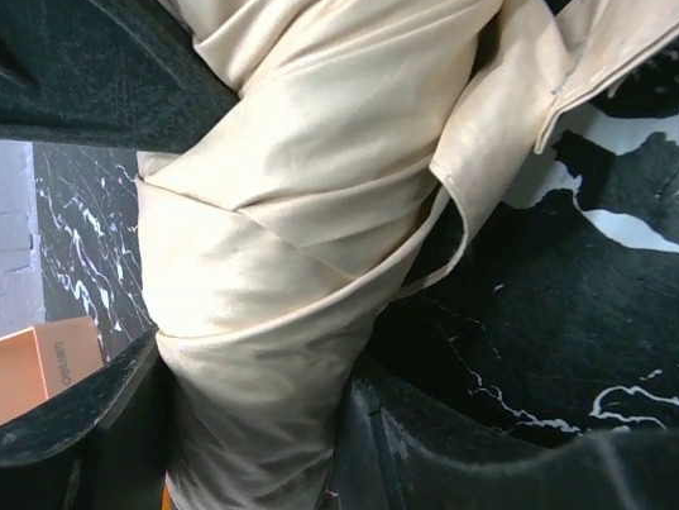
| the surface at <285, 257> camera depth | 9.3 centimeters |
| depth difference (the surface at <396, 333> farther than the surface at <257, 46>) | 4.9 centimeters |
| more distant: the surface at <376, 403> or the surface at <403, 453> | the surface at <376, 403> |
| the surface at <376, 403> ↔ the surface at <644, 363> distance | 4.2 centimeters |
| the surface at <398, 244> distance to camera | 10.1 centimeters |
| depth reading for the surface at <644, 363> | 9.3 centimeters |
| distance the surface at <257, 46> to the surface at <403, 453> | 6.5 centimeters |
